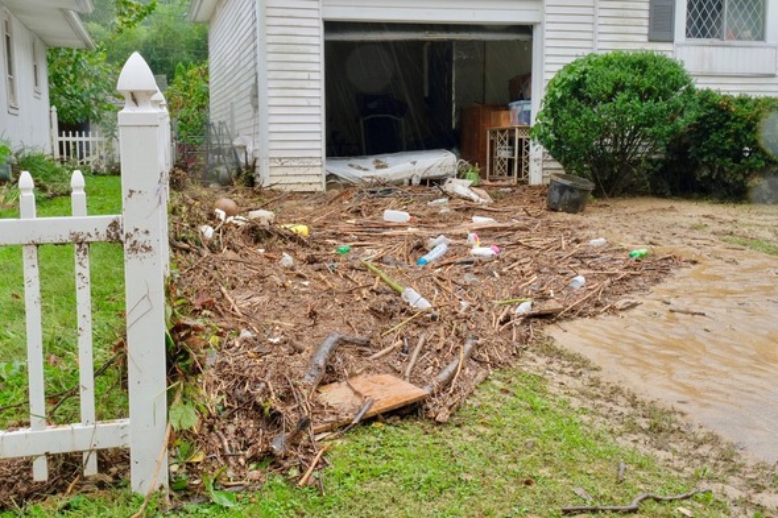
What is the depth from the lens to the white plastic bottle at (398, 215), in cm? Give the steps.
Edge pixels: (382, 214), (411, 218)
True span across the line of sight ≈ 32.9 cm
Apparent span = √((411 - 382)² + (218 - 214)²) = 29 px
Focal length ≈ 770 px
Distance = focal length · true span / apparent span = 770 · 32.9 / 29 = 873.6 cm
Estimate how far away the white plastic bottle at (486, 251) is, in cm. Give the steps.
Edge pixels: (469, 252), (500, 251)
True span across the line of sight ≈ 28.3 cm
Apparent span = √((500 - 469)² + (252 - 251)²) = 31 px
Distance = focal length · true span / apparent span = 770 · 28.3 / 31 = 702.9 cm
